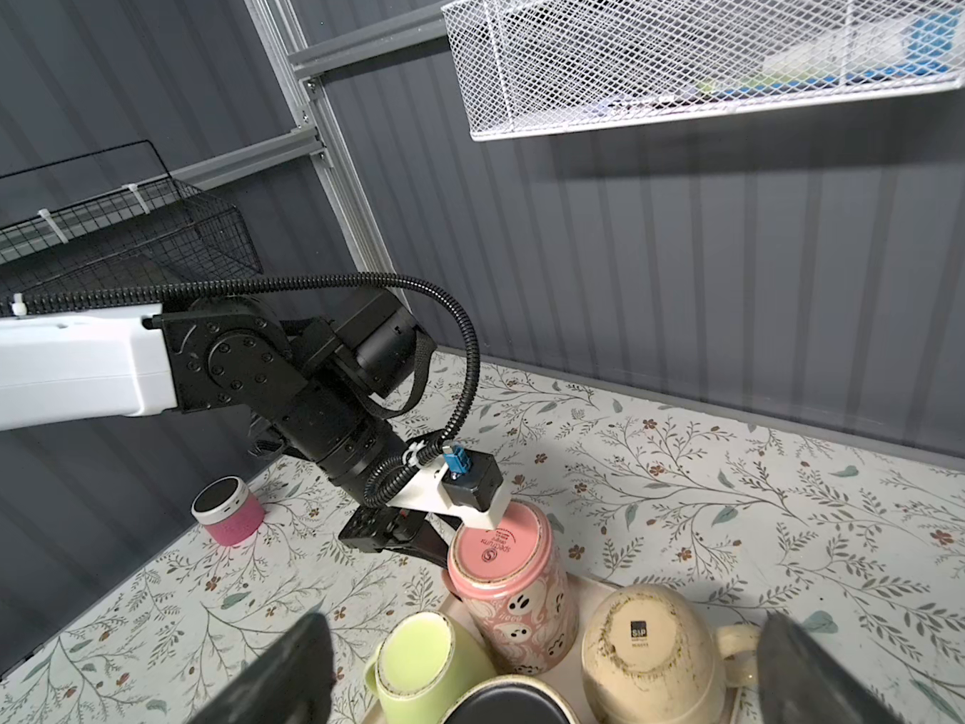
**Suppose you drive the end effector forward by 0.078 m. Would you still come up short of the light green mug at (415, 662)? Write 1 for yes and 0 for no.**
1

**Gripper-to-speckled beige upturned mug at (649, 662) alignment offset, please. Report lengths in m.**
0.063 m right and 0.207 m down.

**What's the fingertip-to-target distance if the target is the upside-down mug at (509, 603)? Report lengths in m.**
Roughly 0.287 m.

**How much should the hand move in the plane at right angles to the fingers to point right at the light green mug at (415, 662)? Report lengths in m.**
0.095 m left and 0.233 m down.

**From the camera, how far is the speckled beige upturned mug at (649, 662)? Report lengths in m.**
Roughly 0.308 m.

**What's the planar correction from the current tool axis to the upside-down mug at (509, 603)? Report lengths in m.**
0.032 m left and 0.218 m down.

